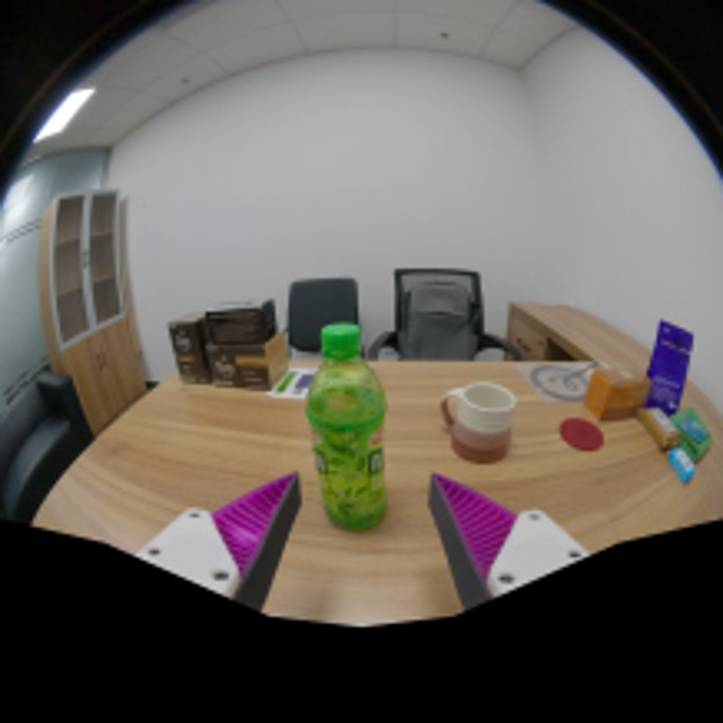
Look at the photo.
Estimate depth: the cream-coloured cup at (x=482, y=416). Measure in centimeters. 31.4 centimeters
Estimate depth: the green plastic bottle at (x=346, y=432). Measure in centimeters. 21.1 centimeters
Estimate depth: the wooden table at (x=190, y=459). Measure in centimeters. 35.6 centimeters
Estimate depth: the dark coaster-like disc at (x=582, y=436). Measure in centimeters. 34.2 centimeters
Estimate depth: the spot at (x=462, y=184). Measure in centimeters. 134.3 centimeters
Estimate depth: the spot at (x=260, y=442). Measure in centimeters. 39.9 centimeters
